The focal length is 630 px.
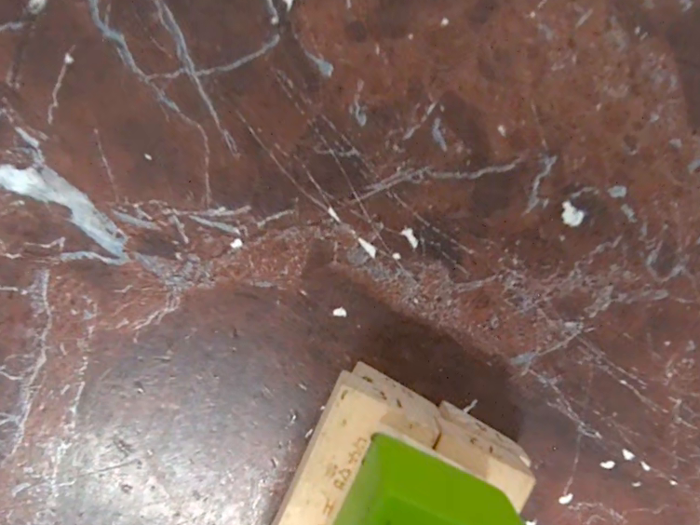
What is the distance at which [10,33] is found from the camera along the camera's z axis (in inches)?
6.39

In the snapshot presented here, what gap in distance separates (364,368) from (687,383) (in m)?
0.090

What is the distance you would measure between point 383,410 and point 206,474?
0.060m

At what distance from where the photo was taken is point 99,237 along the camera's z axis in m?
0.165

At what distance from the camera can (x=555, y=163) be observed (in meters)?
0.164

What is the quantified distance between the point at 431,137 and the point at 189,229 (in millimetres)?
65

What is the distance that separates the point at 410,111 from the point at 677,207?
0.074 meters

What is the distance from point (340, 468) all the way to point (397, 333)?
0.041 metres

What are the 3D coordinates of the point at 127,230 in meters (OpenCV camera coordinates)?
(-0.056, -0.006, 0.165)

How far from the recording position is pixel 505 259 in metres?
0.165

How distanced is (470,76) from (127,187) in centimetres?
8.9

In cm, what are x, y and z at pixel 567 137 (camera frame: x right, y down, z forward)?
(5.6, -2.9, 16.4)

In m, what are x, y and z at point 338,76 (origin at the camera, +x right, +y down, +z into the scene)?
(-0.002, -0.041, 0.163)

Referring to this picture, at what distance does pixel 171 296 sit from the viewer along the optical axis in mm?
165

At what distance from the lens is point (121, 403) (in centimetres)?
16.7

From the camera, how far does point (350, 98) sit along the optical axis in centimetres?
16.3

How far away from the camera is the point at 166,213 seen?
0.539 ft

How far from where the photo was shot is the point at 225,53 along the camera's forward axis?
0.163 metres
